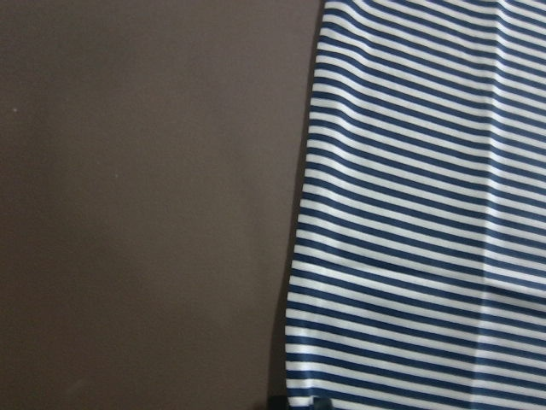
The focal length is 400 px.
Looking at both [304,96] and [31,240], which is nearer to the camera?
[31,240]

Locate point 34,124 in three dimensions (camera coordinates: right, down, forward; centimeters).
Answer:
(-9.3, -3.2, 15.4)

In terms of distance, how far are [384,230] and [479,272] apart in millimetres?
48

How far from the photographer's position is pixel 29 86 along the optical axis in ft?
0.507

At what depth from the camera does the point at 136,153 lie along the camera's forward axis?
0.158 m

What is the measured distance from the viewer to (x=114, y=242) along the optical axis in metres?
0.154

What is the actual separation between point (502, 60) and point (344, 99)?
8.7 centimetres

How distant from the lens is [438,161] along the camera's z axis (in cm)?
18.1

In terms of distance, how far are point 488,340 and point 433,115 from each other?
0.103m

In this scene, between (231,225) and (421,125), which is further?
(421,125)

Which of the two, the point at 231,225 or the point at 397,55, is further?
the point at 397,55

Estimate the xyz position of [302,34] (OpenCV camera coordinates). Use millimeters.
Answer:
(13, -76, 174)

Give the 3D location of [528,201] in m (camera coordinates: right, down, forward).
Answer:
(0.120, -0.003, 0.186)

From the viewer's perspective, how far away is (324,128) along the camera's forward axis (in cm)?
17.0

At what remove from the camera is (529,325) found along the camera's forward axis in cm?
17.8

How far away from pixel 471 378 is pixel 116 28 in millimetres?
210

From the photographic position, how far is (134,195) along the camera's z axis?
157 mm

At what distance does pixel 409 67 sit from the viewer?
18.5cm

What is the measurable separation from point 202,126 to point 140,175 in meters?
0.032

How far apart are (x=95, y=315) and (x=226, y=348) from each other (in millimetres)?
51

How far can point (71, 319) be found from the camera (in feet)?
0.487
